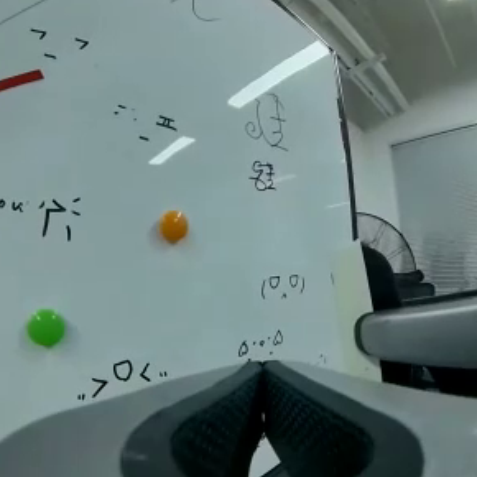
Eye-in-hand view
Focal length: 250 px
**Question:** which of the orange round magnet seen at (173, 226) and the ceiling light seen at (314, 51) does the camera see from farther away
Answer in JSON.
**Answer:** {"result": "ceiling light"}

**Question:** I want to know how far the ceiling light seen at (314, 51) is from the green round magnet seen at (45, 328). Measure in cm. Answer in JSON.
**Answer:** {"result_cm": 68.8}

